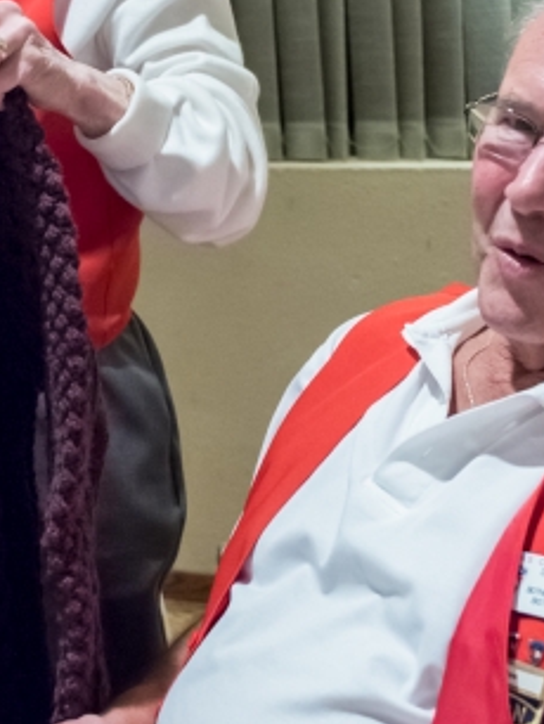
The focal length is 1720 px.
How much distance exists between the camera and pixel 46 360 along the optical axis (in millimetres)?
1495

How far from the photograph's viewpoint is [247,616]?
157 cm

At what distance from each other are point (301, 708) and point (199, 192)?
0.51 metres

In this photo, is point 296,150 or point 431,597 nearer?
point 431,597

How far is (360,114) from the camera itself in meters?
3.65

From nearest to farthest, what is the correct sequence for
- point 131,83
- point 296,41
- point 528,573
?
point 528,573, point 131,83, point 296,41

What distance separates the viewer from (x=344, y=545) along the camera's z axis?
1510 mm

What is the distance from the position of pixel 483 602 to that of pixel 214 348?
2464 mm

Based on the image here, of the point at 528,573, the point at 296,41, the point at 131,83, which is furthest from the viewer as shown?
the point at 296,41

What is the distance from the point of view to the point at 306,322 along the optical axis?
12.2 ft

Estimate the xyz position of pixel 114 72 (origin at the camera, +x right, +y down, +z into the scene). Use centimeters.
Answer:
(-15, -28, 162)

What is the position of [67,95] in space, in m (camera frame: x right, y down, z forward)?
(-0.18, -0.24, 1.52)

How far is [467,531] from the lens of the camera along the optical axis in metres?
1.44

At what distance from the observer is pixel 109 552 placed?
5.84 ft

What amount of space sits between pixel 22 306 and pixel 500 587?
18.8 inches

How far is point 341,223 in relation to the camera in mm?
3644

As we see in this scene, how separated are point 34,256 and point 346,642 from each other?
42cm

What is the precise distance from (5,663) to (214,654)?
20cm

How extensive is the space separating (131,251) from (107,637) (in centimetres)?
41

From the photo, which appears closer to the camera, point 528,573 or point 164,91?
point 528,573

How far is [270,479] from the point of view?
1.66m

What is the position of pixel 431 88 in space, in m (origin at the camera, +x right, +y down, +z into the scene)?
(0.34, -0.57, 3.61)
